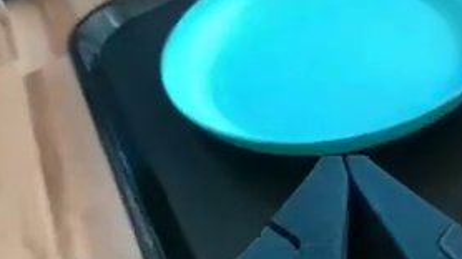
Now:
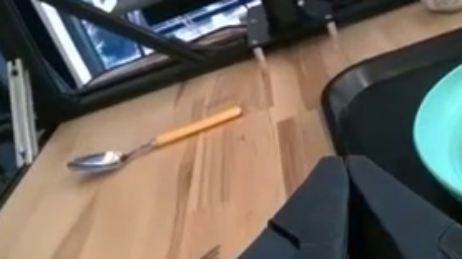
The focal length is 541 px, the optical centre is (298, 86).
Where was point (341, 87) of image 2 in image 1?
[88, 29]
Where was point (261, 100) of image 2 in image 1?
[3, 53]
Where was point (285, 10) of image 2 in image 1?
out of view
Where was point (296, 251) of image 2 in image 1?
on the gripper
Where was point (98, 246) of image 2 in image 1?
out of view
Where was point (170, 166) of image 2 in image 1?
out of view
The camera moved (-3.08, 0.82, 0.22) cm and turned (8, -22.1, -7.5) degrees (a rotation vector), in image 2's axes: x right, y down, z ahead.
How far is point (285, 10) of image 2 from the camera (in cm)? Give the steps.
Same point in image 1: out of view, so can't triangulate
Depth by eye ~ 75.8 cm
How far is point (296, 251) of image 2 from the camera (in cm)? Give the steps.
Same point in image 1: it moves with the camera, so can't triangulate
Depth by eye ~ 6.6 cm
